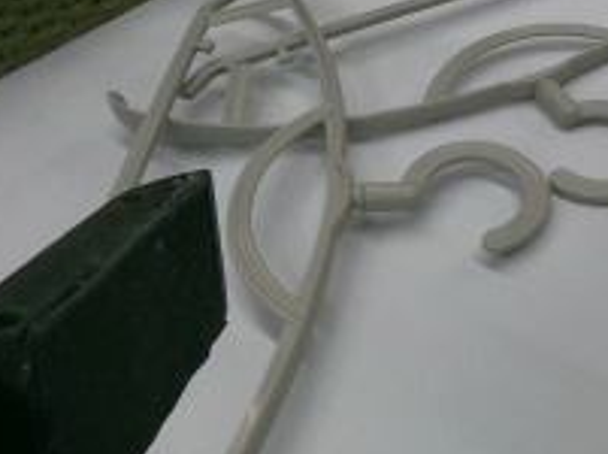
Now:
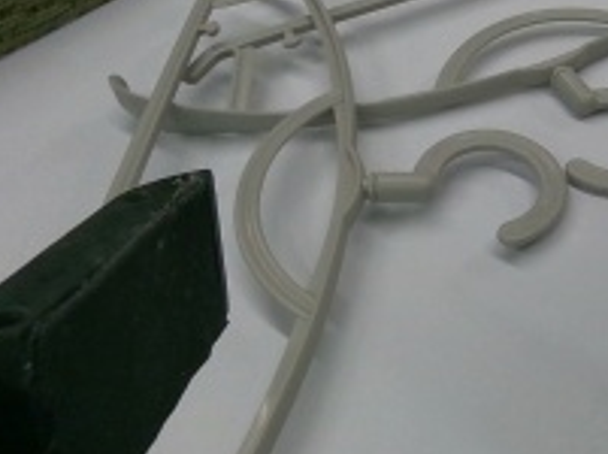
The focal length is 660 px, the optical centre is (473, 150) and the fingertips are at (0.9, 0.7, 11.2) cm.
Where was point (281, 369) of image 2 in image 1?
[270, 373]
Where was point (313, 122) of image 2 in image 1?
[304, 135]
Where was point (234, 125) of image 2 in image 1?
[228, 138]
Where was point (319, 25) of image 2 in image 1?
[311, 42]
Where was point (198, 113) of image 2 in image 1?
[193, 127]
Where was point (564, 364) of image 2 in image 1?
[546, 367]
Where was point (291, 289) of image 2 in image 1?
[281, 295]
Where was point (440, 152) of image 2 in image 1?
[426, 163]
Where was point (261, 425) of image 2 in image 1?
[249, 427]
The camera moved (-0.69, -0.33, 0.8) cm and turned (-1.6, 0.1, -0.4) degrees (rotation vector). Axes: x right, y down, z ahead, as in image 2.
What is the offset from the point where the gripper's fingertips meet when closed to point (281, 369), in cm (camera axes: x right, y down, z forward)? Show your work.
In image 1: (270, 373)
Lens distortion: small
Corrected for the turn = (270, 373) rotated by (1.6, -0.1, 0.4) degrees = (269, 351)
Shift in y = 351 - 369 = -18 px
Pixels from centre = 351 - 150 = 201 px
Depth = (focal length · move down - pixels from centre · move ahead) / shift = (660 · (-0.33) - 201 · 0.8) / (-18) = (-217.8 - 160.8) / (-18) = -378.6 / (-18) = 21.0 cm
Right of the camera = (x - centre x) · depth / focal length = (281 - 473) · 21.0 / 660 = -6.1 cm
Down from the camera = (y - centre y) · depth / focal length = (369 - 150) · 21.0 / 660 = 7.0 cm
From the fingertips = (right, down, depth) - fingertips = (-6.1, 7.0, 21.0) - (0.9, 0.7, 11.2) = (-7.0, 6.3, 9.8) cm
Between the fingers? no
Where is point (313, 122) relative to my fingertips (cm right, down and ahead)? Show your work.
In image 1: (304, 135)
Lens distortion: small
Corrected for the turn = (304, 135) rotated by (1.6, -0.1, 0.4) degrees = (303, 115)
Shift in x = 303 - 313 = -10 px
Pixels from centre = 303 - 473 = -170 px
Depth = (focal length · move right - pixels from centre · move ahead) / shift = (660 · (-0.69) - (-170) · 0.8) / (-10) = (-455.4 - (-136)) / (-10) = -319.4 / (-10) = 31.9 cm
Right of the camera = (x - centre x) · depth / focal length = (313 - 473) · 31.9 / 660 = -7.7 cm
Down from the camera = (y - centre y) · depth / focal length = (122 - 150) · 31.9 / 660 = -1.4 cm
From the fingertips = (right, down, depth) - fingertips = (-7.7, -1.4, 31.9) - (0.9, 0.7, 11.2) = (-8.6, -2.1, 20.7) cm
Between the fingers? no
